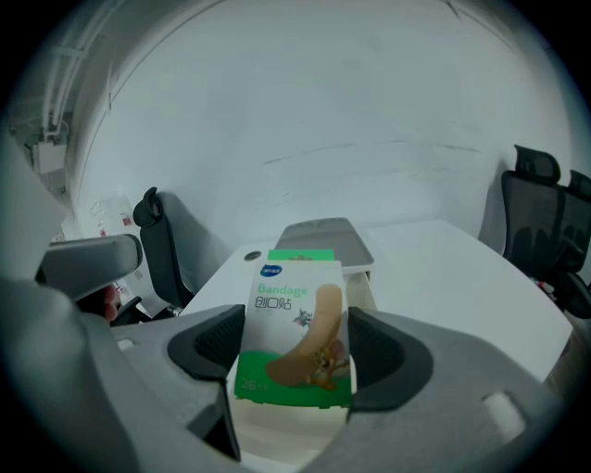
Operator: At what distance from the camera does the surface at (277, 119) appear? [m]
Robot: Roughly 0.406 m from the viewpoint.
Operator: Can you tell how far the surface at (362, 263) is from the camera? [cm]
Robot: 21.8 cm, roughly.
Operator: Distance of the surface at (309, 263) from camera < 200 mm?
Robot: yes
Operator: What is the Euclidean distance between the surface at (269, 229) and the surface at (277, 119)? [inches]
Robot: Roughly 16.8 in in a straight line.
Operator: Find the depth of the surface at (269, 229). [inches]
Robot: Close to 23.2 in.
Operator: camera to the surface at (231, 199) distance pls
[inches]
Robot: 21.8 in or so.
